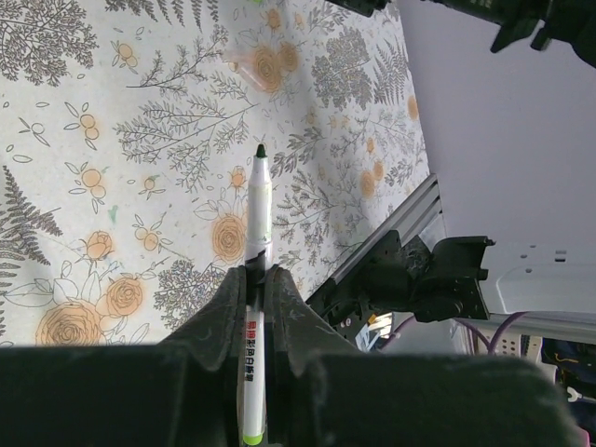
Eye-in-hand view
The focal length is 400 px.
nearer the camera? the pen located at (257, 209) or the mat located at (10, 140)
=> The pen.
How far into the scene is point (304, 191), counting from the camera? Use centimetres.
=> 43.5 centimetres.
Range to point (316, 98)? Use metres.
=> 0.458 metres.
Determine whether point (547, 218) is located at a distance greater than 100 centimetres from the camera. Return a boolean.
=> False
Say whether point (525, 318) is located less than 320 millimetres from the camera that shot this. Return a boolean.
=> False
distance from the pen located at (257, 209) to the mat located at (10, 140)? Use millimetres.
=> 176 millimetres.
